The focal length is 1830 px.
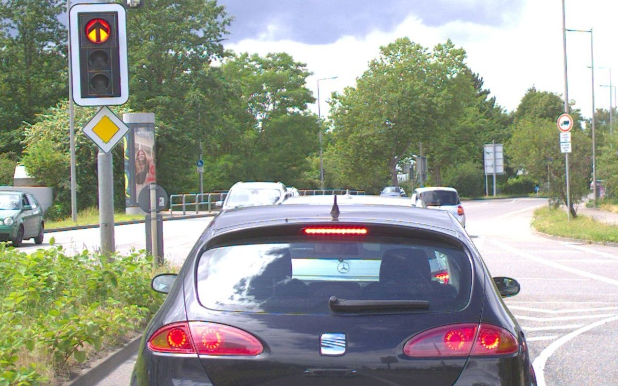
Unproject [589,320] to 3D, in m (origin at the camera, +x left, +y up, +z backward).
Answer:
(-3.33, -1.50, -21.59)

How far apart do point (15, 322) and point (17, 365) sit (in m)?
2.02

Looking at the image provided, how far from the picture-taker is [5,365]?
11.1 m

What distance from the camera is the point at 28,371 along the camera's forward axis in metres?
12.4

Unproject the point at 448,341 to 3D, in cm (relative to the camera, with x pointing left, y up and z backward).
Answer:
(-55, -59, -728)

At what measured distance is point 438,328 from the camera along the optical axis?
731 cm

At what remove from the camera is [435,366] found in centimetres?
726

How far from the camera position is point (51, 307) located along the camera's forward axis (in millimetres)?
16392

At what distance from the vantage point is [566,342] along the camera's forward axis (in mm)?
18425

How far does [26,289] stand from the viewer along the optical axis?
56.1 ft

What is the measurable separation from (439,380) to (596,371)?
8.57 m

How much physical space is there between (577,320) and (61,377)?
33.4 feet

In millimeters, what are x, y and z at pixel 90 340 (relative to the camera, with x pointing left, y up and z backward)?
(1598, -1077, -13438)

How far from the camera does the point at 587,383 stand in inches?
575

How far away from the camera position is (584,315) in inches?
884
